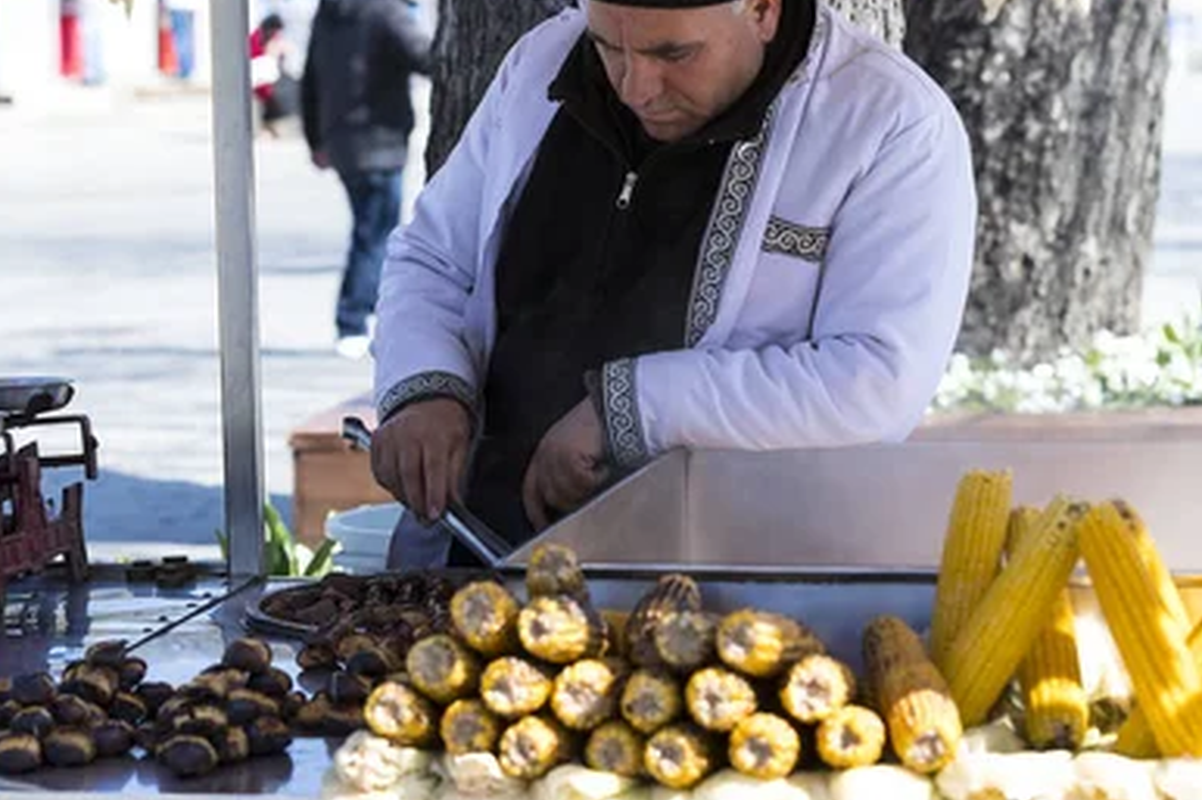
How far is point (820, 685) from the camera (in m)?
2.604
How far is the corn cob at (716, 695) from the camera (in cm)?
260.0
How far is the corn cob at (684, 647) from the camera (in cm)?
264.8
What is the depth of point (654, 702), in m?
2.611
